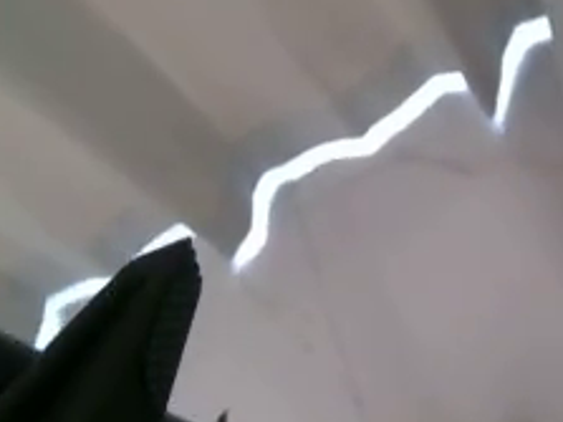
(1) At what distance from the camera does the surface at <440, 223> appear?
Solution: 41.9 in
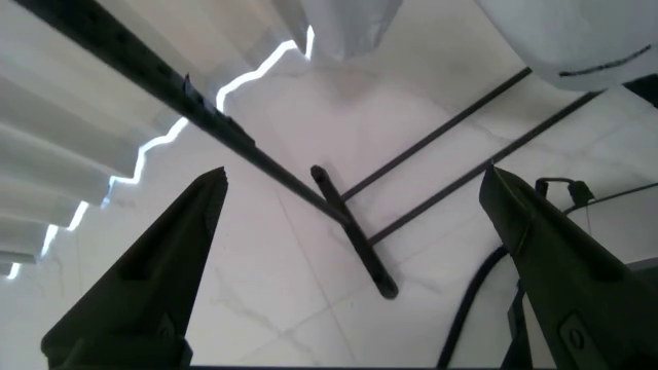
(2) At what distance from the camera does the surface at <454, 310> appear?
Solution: 29.0 in
